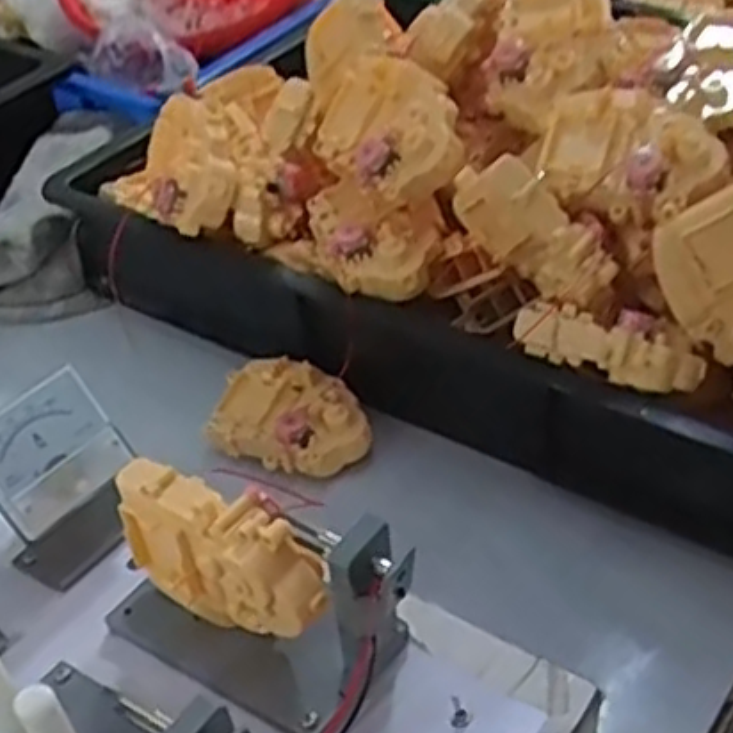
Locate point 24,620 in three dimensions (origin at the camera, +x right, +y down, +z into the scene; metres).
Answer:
(-0.158, 0.117, 0.483)

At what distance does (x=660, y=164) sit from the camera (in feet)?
1.78

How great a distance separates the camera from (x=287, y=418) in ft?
2.07

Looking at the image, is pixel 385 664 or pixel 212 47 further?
pixel 212 47

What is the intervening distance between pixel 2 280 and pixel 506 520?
41.0 centimetres

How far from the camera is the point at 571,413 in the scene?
571 millimetres

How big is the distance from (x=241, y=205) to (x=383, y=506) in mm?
206

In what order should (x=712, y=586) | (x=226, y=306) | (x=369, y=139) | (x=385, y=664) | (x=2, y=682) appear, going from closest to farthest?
(x=2, y=682) < (x=385, y=664) < (x=712, y=586) < (x=369, y=139) < (x=226, y=306)

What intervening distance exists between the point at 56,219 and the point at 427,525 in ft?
1.20

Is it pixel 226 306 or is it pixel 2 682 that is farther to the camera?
pixel 226 306

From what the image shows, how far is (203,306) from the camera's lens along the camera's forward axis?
730mm

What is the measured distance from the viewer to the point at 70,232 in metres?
0.79

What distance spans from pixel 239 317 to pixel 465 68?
212mm

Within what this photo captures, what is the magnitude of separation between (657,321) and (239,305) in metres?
0.28

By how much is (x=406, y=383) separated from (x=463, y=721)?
0.27 metres

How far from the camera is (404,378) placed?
2.117 ft

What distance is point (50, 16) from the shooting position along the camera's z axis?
3.557 ft

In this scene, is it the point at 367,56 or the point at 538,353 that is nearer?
the point at 538,353

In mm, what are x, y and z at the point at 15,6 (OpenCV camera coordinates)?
(-340, -345, 1113)

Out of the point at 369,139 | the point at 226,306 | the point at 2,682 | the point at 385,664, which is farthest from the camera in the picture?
the point at 226,306

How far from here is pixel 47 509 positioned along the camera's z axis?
48.3 cm

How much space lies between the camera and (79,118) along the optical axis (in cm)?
91.0

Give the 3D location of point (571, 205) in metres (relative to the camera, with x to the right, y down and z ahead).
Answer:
(0.110, -0.085, 0.571)
